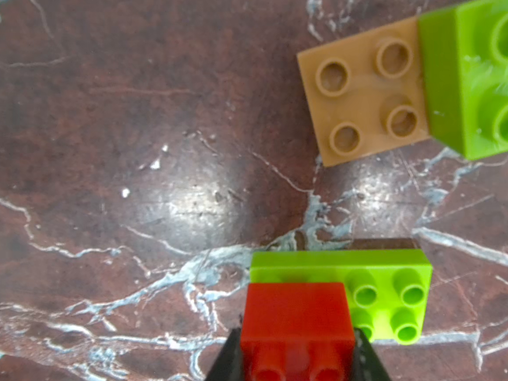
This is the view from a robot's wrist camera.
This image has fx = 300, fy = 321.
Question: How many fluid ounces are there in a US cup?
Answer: There are 8 US fluid ounces in a US cup.

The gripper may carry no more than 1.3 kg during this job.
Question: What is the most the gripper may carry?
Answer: 1.3 kg

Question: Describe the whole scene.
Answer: Several plastic toy bricks in red, lime green and tan are on a dark reddish-brown surface with white, marble-like veins. The red one is at the bottom by the dark gripper fingers, in front of a green one. A tan one and another green one sit together at the upper right.

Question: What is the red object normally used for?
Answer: Building toy structures

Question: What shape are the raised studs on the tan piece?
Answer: They are round, with hollow centres.

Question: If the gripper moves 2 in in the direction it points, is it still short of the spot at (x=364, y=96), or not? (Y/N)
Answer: N.

